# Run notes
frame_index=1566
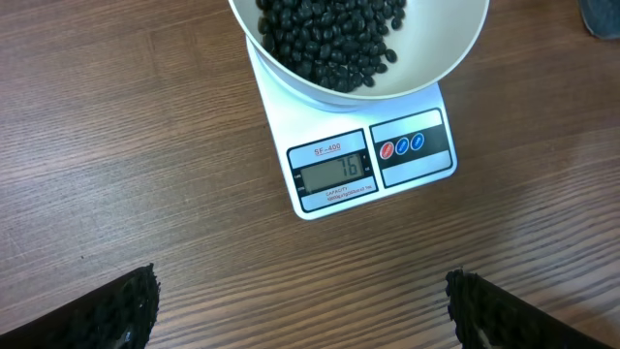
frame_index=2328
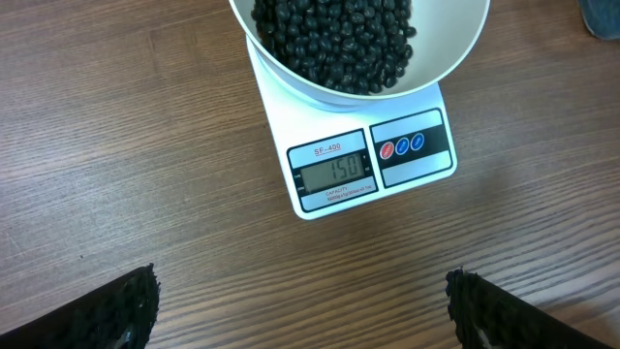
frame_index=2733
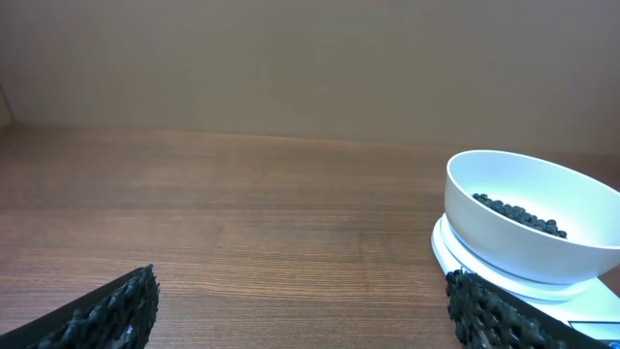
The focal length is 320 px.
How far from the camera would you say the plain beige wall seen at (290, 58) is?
approximately 55.3 cm
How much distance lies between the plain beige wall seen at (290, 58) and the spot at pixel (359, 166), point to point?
approximately 22.5 cm
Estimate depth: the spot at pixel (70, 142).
approximately 52.8 cm
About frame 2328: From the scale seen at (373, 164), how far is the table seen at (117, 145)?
approximately 21.5 cm
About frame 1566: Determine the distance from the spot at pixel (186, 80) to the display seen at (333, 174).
approximately 15.1 cm
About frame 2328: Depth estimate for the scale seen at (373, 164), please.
approximately 26.8 cm
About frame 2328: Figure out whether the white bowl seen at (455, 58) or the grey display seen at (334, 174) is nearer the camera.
the white bowl
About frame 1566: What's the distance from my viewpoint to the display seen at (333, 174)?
approximately 26.3 cm
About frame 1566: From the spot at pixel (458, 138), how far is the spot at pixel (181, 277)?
approximately 28.0 cm
